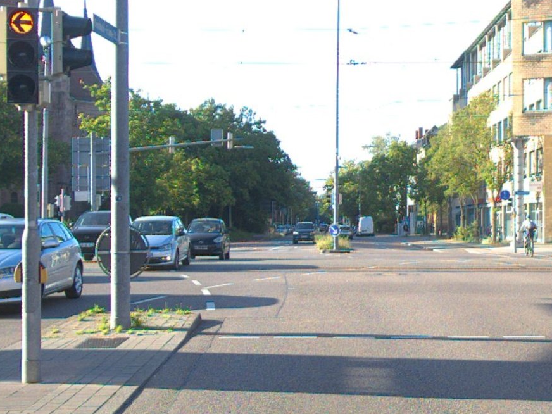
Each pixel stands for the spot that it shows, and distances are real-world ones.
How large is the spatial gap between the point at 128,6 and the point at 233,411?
675 centimetres

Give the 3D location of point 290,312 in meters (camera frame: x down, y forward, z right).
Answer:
(1.52, 15.49, 0.23)

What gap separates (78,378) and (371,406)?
2949 millimetres

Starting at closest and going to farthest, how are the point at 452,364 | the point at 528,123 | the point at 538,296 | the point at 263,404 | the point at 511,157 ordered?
1. the point at 263,404
2. the point at 452,364
3. the point at 538,296
4. the point at 528,123
5. the point at 511,157

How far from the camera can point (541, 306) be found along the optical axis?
15.9m

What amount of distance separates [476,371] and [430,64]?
1976 centimetres

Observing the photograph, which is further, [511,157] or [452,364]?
[511,157]

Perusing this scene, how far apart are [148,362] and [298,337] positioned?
8.21 feet

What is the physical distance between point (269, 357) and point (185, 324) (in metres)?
2.97

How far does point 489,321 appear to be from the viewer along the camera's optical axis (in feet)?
45.7

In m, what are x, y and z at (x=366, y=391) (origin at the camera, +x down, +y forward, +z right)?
(1.50, 8.64, 0.77)

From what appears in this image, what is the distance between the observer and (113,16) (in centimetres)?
1318

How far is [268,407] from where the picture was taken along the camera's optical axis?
8003mm

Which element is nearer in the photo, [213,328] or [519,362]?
[519,362]

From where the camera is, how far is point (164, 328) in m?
13.2

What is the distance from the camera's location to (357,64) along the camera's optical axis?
1191 inches

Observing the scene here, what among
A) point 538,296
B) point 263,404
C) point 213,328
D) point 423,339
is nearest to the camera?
point 263,404

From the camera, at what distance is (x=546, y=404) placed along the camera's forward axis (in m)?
8.07

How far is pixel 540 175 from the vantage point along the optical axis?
75296mm

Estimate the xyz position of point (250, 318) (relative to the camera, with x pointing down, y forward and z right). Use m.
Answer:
(1.53, 14.79, -0.36)

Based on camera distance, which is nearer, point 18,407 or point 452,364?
point 18,407

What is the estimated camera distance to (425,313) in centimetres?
1492

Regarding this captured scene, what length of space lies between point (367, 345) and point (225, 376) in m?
2.48
